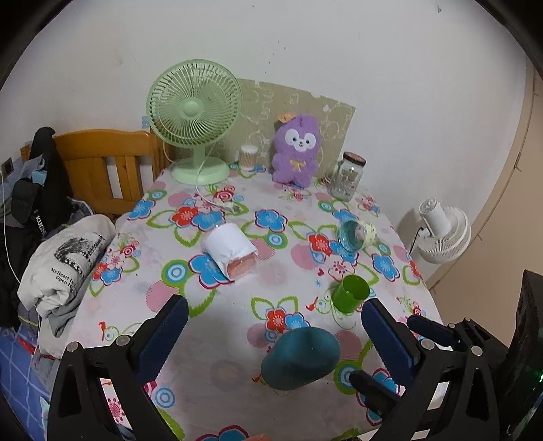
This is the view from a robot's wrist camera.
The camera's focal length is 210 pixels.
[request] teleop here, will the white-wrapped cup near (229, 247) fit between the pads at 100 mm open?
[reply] yes
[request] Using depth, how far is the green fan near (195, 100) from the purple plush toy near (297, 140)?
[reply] 310 mm
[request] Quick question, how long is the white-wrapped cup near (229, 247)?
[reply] 88 mm
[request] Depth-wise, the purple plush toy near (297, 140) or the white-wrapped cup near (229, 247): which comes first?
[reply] the white-wrapped cup
